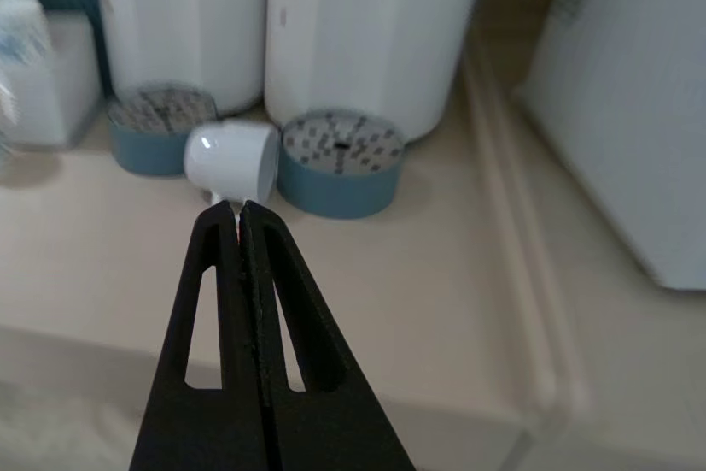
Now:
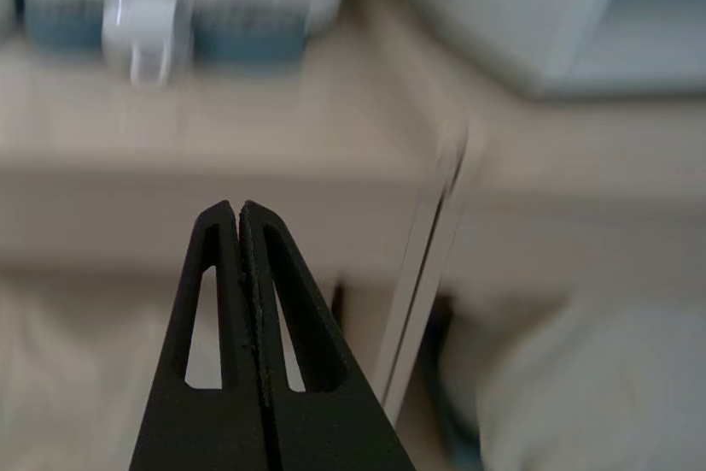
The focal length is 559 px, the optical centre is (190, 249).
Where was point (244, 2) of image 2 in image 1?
[336, 126]
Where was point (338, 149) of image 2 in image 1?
[422, 363]
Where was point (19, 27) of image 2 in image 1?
[104, 119]
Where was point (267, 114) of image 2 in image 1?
[350, 292]
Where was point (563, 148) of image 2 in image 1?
[684, 384]
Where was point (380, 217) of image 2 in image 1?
[460, 439]
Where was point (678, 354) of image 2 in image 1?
out of view
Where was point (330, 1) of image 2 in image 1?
[432, 115]
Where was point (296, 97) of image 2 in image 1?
[383, 263]
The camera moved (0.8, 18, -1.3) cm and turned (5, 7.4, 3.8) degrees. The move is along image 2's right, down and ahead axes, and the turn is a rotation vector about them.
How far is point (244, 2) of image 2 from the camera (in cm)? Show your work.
In image 1: (336, 126)
Lens distortion: small
Without the rotation = (336, 126) rotated by (-5, -7.4, -3.8) degrees = (253, 172)
Parallax in y = 172 - 2 = 170 px
Pixels from centre = 172 - 249 = -77 px
Depth = (focal length * move down - pixels from centre * move ahead) / parallax = (559 * 18 - (-77) * (-1.3)) / 170 = (10062 - 100.1) / 170 = 9961.9 / 170 = 58.6 cm
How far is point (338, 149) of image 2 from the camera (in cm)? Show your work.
In image 1: (422, 363)
Lens distortion: small
Without the rotation = (422, 363) rotated by (-5, -7.4, -3.8) degrees = (353, 395)
Parallax in y = 395 - 149 = 246 px
Pixels from centre = 395 - 249 = 146 px
Depth = (focal length * move down - pixels from centre * move ahead) / parallax = (559 * 18 - 146 * (-1.3)) / 246 = (10062 - (-189.8)) / 246 = 10251.8 / 246 = 41.7 cm
